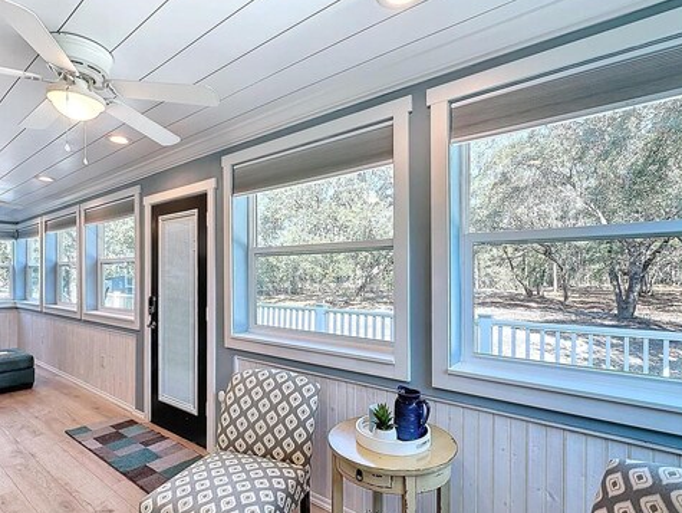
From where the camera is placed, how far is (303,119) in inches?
93.4

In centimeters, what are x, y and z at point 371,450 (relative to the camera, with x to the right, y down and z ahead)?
(11, 75, 147)

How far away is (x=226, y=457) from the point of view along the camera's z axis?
1803mm

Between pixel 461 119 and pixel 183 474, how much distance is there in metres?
2.02

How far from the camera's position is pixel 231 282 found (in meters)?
2.72

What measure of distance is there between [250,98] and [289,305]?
1.31 meters

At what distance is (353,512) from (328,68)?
230cm

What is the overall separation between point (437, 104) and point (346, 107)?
534mm

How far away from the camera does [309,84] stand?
2.10 metres

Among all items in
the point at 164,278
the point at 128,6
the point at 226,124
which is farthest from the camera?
the point at 164,278

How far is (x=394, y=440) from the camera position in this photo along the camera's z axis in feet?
4.79

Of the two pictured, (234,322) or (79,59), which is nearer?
(79,59)

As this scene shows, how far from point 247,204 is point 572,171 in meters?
1.98

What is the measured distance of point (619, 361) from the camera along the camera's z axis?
1619 millimetres

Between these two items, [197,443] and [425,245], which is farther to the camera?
[197,443]

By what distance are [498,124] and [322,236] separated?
1.14m

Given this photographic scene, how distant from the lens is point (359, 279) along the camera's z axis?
7.56 feet

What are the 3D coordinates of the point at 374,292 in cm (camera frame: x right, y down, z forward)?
(18, 21, 224)

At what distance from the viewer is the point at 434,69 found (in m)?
1.88

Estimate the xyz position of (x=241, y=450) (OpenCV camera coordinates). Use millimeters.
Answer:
(-527, 1021, 1961)

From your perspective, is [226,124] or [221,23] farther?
[226,124]

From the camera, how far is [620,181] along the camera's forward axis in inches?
62.8

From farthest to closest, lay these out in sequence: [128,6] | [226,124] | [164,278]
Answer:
[164,278]
[226,124]
[128,6]
